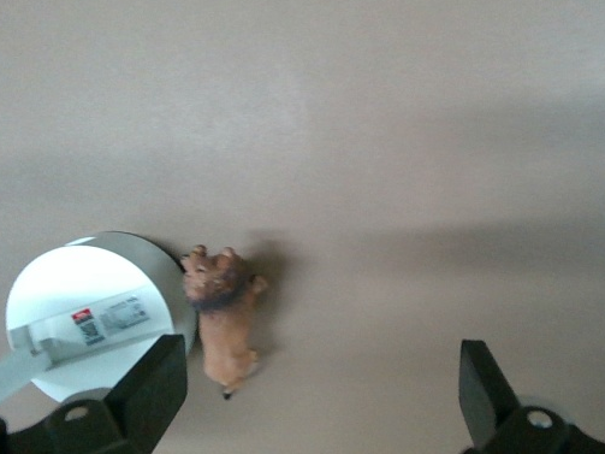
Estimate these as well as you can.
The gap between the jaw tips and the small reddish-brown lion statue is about 5 inches.
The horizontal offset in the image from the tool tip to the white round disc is 7 inches left.
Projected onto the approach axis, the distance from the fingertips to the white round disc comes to 6 inches.
